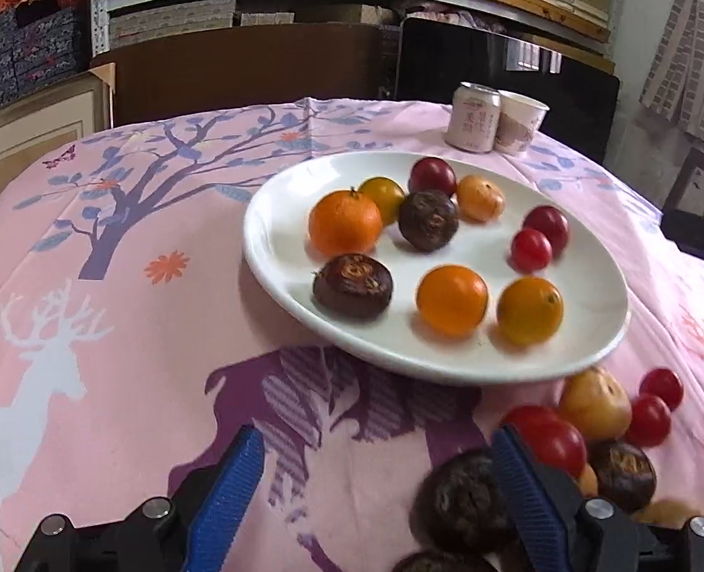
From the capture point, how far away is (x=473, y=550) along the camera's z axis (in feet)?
0.358

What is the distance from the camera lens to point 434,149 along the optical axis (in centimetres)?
47.2

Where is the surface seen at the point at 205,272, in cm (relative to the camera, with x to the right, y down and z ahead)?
(-9.5, -1.1, 24.0)

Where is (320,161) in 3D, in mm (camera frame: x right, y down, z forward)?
(-26, -103, 307)

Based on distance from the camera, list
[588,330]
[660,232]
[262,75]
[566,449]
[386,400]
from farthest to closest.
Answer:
[262,75], [660,232], [588,330], [386,400], [566,449]

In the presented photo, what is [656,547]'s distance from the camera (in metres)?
0.051

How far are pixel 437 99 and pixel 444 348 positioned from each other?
114.9 centimetres

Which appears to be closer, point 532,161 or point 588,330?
point 588,330

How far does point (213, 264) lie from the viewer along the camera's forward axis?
0.247 meters

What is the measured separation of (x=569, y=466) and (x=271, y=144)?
0.446 m

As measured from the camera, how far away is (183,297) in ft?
0.728

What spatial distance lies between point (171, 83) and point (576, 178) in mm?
1090

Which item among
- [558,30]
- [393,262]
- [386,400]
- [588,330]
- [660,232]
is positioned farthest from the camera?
[558,30]

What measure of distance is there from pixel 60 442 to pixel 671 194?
1138 millimetres

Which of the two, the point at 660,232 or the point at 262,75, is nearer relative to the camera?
the point at 660,232

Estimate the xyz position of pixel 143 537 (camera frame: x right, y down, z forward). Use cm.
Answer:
(-4.5, 5.0, 5.9)

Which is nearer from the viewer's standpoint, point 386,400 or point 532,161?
point 386,400

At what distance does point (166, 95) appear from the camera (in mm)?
969

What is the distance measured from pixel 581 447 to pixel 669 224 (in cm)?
13.6

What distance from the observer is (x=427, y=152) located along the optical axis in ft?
1.500

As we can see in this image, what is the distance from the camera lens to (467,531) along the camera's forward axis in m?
0.112

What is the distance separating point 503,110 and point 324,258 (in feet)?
1.258

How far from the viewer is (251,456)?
0.348ft
